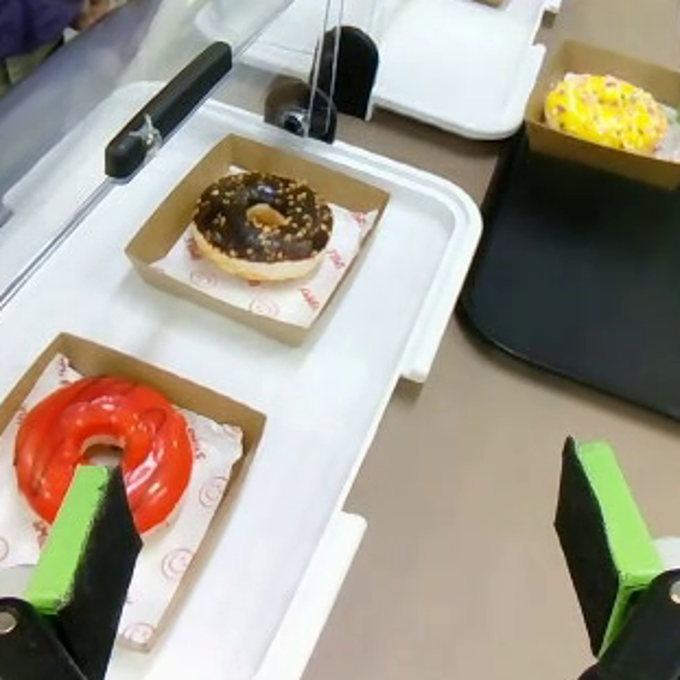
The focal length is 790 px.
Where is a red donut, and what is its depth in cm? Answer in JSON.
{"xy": [97, 412], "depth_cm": 40.1}
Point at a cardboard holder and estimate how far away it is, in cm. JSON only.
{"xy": [160, 232], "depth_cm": 52.2}
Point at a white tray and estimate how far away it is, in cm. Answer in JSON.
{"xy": [320, 394], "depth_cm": 46.6}
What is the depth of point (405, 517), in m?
0.417
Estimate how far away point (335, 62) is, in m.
0.581
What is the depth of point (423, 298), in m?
0.527
